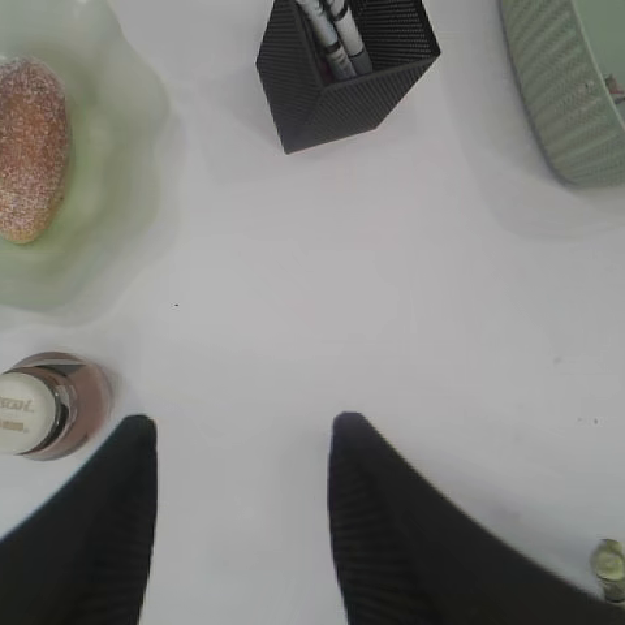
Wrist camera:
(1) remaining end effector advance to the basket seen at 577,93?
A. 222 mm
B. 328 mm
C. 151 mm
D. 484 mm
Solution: B
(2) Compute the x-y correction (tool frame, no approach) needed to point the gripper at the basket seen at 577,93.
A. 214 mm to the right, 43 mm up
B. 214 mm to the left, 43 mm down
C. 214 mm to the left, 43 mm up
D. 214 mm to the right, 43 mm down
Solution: A
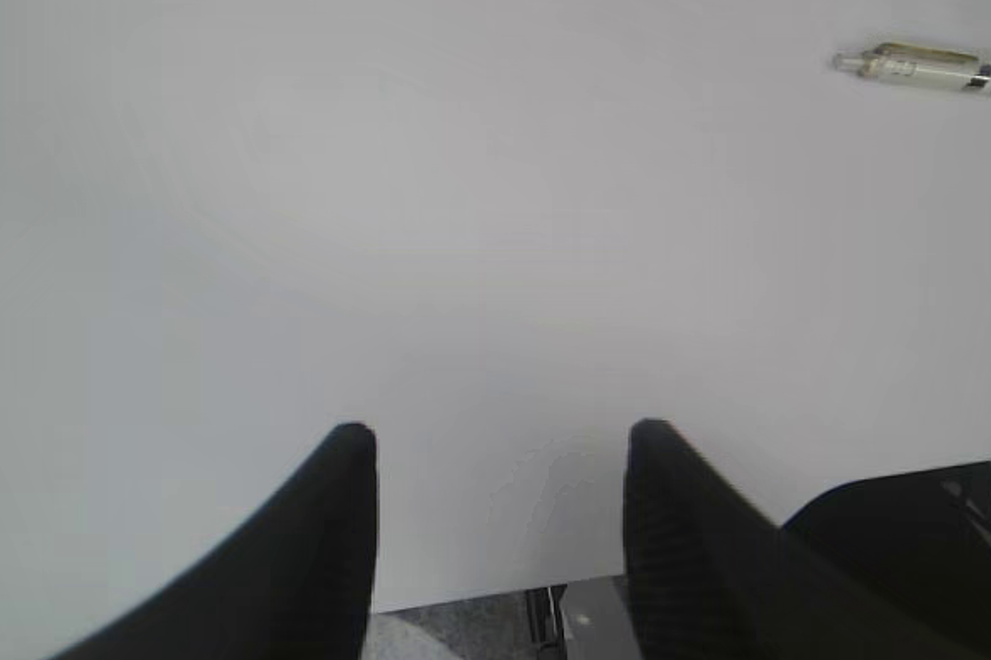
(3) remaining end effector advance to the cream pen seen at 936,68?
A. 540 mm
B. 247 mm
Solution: B
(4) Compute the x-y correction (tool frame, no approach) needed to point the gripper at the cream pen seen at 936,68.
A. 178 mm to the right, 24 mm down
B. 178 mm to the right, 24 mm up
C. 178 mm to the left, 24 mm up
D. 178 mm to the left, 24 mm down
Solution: B
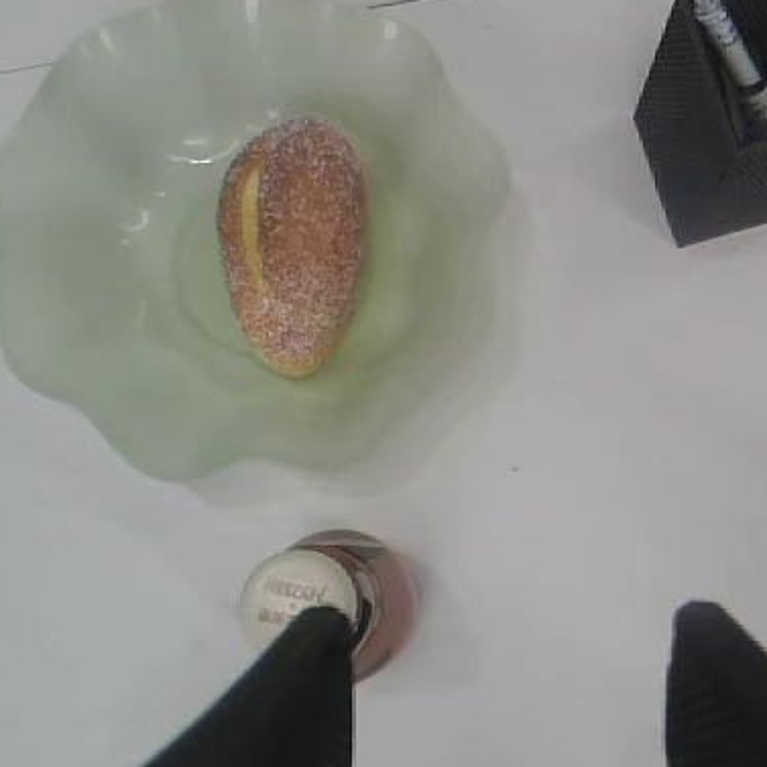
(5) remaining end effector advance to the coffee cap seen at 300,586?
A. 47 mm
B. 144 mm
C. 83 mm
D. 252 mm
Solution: B
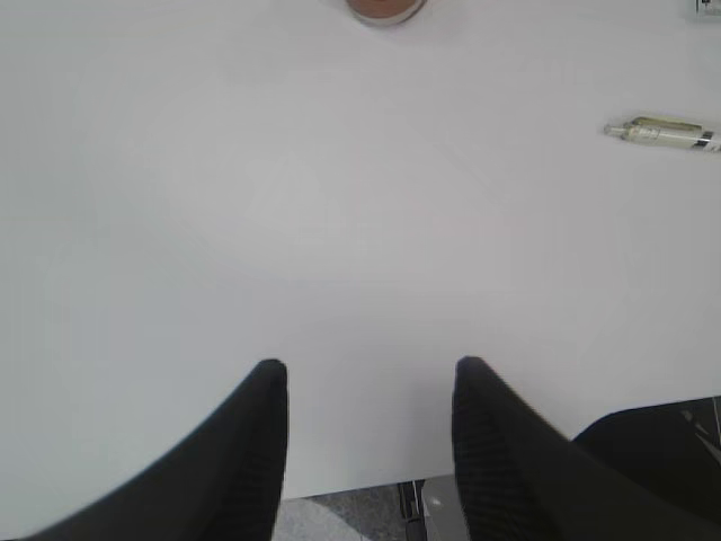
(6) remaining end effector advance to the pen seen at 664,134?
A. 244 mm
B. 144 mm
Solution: A
